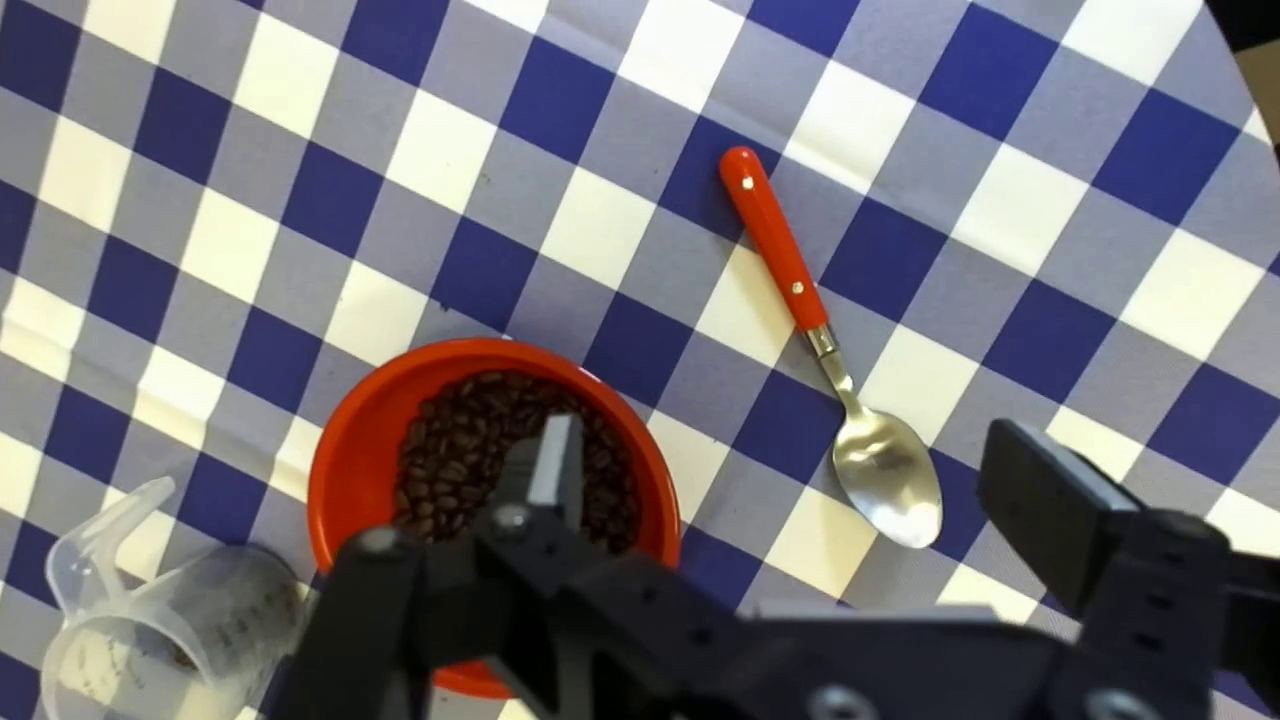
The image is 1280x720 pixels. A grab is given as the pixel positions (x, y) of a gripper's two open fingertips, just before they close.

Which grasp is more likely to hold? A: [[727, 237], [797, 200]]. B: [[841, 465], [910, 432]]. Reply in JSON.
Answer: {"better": "A", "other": "misses"}

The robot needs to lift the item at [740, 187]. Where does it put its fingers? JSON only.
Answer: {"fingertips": [[753, 300], [832, 264]]}

